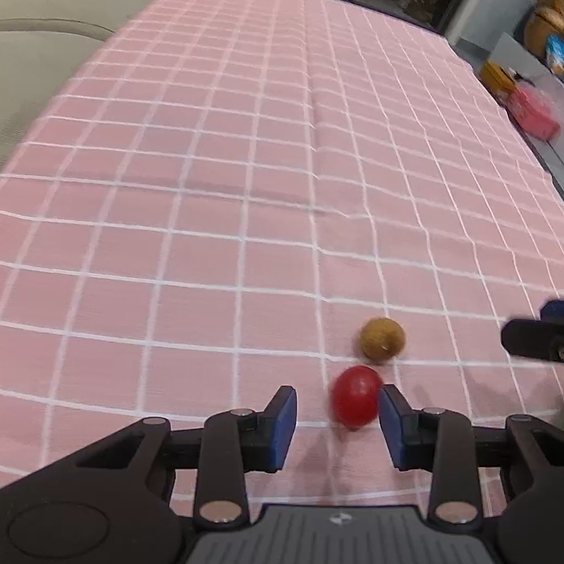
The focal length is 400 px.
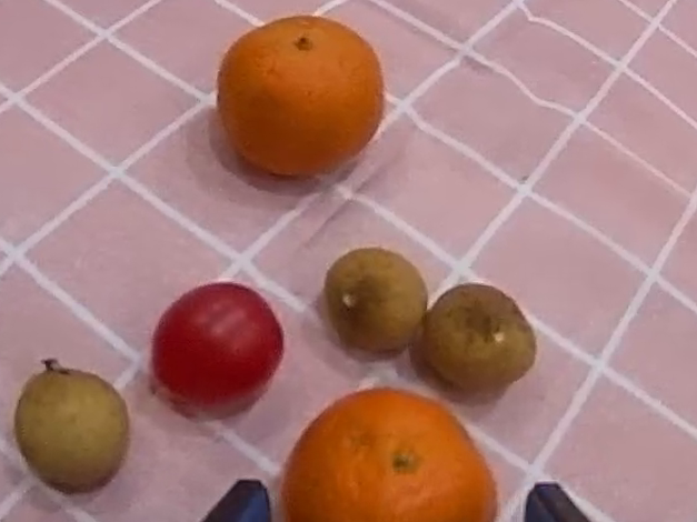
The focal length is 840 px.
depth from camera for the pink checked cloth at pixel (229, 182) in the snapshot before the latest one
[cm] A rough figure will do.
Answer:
The camera is 27 cm from the pink checked cloth at pixel (229, 182) in the snapshot before the latest one.
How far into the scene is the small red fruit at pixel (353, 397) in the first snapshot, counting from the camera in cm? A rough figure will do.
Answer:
It's roughly 19 cm from the lens.
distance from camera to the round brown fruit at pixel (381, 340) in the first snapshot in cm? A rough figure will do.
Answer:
The round brown fruit at pixel (381, 340) in the first snapshot sits about 22 cm away.
